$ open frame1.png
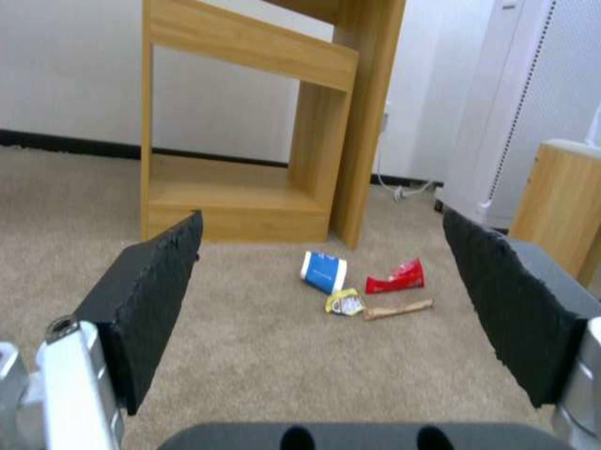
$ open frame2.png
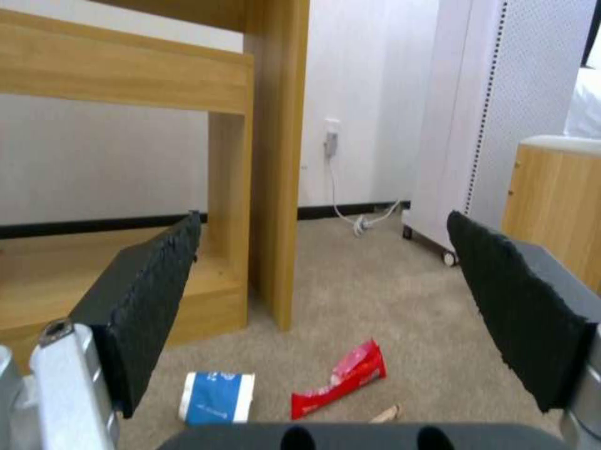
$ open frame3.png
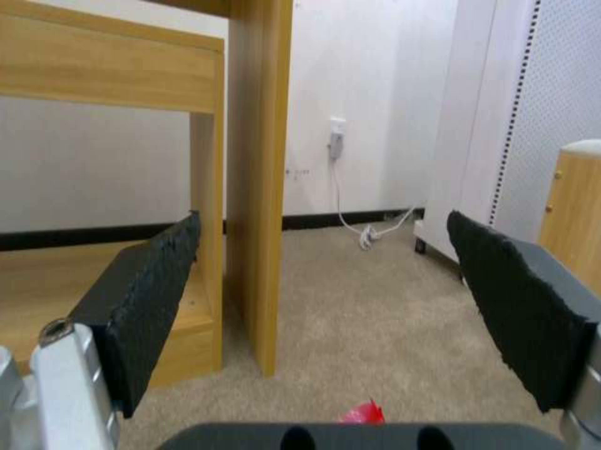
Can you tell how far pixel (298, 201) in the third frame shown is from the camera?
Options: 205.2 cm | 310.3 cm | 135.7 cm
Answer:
135.7 cm
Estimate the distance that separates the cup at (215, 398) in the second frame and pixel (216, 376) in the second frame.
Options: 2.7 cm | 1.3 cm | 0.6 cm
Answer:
2.7 cm
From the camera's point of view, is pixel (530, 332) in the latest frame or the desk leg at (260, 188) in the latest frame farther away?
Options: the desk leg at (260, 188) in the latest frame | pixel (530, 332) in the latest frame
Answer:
the desk leg at (260, 188) in the latest frame
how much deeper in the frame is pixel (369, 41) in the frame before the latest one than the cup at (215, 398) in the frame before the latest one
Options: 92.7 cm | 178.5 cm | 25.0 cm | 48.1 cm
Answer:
92.7 cm
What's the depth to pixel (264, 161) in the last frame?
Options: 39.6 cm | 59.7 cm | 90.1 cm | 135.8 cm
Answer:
59.7 cm
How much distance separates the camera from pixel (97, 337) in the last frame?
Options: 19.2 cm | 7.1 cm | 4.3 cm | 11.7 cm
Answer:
7.1 cm
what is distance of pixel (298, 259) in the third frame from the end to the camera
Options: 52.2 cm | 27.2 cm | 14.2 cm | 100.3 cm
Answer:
100.3 cm
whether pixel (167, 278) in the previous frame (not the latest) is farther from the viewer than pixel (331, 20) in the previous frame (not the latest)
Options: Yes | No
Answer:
No
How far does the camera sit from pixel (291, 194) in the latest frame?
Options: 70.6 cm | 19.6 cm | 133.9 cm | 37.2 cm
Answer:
133.9 cm
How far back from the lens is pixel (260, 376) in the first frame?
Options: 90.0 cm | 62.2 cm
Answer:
62.2 cm
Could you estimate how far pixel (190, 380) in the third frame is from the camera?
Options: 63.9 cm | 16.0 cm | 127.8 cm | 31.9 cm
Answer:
63.9 cm
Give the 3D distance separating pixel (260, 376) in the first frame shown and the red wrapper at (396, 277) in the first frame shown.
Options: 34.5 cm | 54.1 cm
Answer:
54.1 cm
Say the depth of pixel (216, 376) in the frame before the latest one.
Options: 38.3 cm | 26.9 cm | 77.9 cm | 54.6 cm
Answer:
54.6 cm
